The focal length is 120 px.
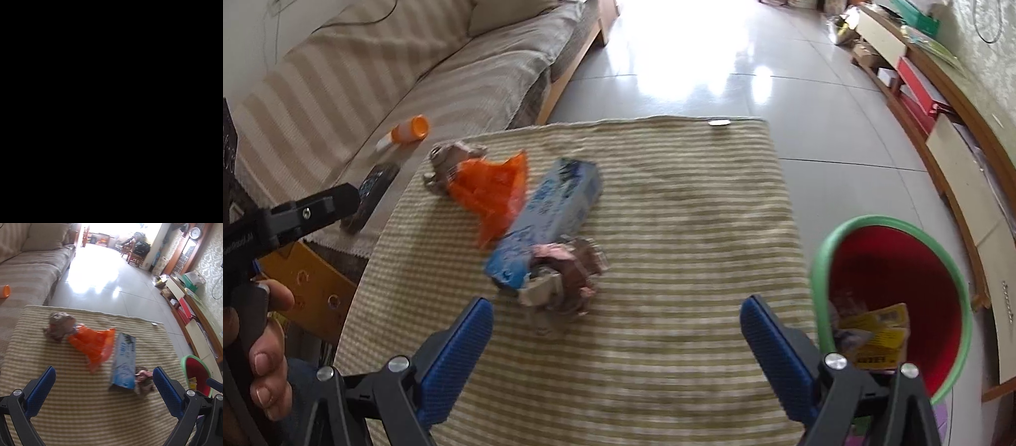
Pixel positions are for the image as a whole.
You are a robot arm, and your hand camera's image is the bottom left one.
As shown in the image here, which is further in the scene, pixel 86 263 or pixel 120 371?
pixel 86 263

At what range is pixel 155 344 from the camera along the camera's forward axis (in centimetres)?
39.4

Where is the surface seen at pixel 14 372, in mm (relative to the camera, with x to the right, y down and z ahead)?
(-215, 86, 195)

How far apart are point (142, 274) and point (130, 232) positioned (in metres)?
2.400

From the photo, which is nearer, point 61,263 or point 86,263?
point 61,263

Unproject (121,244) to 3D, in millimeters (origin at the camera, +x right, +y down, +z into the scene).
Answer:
(378, -2897, 3096)

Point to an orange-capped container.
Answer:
[0, 291]

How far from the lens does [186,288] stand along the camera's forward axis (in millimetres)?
1354

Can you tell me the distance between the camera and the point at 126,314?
4.009 ft

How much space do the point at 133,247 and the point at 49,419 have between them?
3203mm

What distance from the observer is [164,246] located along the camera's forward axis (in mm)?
2179

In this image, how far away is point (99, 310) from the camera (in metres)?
1.126

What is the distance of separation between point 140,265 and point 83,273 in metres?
1.814

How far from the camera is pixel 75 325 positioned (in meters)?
0.274

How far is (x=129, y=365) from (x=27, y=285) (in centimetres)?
59.2

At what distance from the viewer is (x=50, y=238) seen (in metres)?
0.858

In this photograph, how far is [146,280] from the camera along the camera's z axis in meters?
2.164

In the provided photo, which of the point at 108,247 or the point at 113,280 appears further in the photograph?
the point at 108,247
